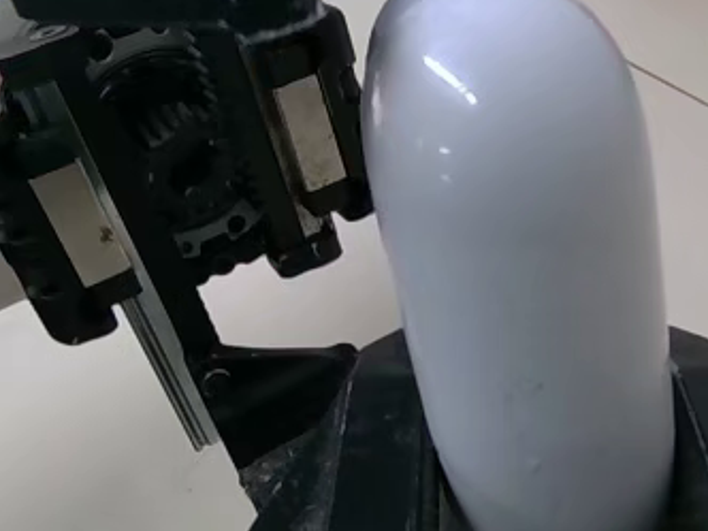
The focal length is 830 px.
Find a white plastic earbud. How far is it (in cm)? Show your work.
Location: (506, 129)
Edges: (399, 289), (657, 242)
Size in pixels = √((657 − 399)² + (289 − 242)²) = 262 px
Real size ≈ 2.1 cm
Depth = focal length × real size ÷ size in pixels = 830 × 2.1 ÷ 262 = 6.7 cm
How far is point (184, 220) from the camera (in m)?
0.14
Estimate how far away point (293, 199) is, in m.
0.14
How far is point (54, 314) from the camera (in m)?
0.14
